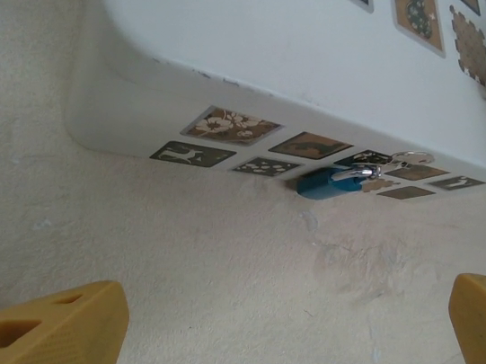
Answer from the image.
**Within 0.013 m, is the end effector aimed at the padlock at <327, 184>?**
no

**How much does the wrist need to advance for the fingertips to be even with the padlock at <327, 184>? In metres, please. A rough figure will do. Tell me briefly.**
Along the tool axis, the padlock at <327, 184> sits beyond the tool tip by 0.08 m.

